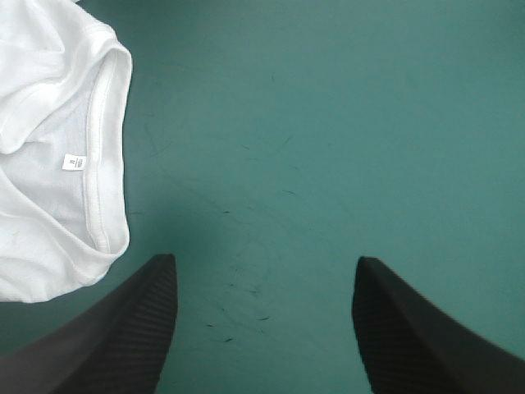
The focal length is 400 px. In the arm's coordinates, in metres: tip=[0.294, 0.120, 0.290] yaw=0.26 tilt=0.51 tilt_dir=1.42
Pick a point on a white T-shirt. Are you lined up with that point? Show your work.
White T-shirt: at (66, 66)
Spot straight below the gripper: (205, 244)
Offset right in the image ≈ -0.107 m
Offset up in the image ≈ 0.131 m
Image right, in the arm's axes = (cos(yaw), sin(yaw)) = (cos(0.26), sin(0.26)) = (0.966, 0.257)
Image up, in the arm's axes = (-sin(yaw), cos(yaw)) = (-0.257, 0.966)
Move = offset right * image right + offset up * image up = -0.107 * (0.966, 0.257) + 0.131 * (-0.257, 0.966) = (-0.137, 0.099) m
New position = tip + move = (0.294, 0.120) + (-0.137, 0.099) = (0.157, 0.219) m
Length of the move = sqrt((-0.137)^2 + 0.099^2) = 0.169 m
Lined up (within 0.02 m)? 0.169 >= 0.02, so no
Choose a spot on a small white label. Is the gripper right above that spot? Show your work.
Small white label: at (74, 163)
Spot straight below the gripper: (205, 244)
Offset right in the image ≈ -0.098 m
Offset up in the image ≈ 0.059 m
Image right, in the arm's axes = (cos(yaw), sin(yaw)) = (cos(0.26), sin(0.26)) = (0.966, 0.257)
Image up, in the arm's axes = (-sin(yaw), cos(yaw)) = (-0.257, 0.966)
Move = offset right * image right + offset up * image up = -0.098 * (0.966, 0.257) + 0.059 * (-0.257, 0.966) = (-0.110, 0.032) m
New position = tip + move = (0.294, 0.120) + (-0.110, 0.032) = (0.184, 0.152) m
Length of the move = sqrt((-0.110)^2 + 0.032^2) = 0.115 m
Lined up (within 0.02 m)? 0.115 >= 0.02, so no
